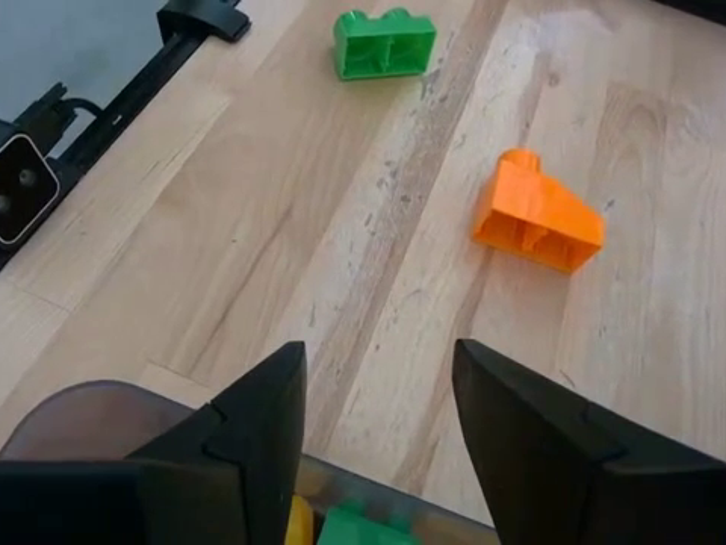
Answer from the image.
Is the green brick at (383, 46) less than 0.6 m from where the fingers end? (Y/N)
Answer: Y
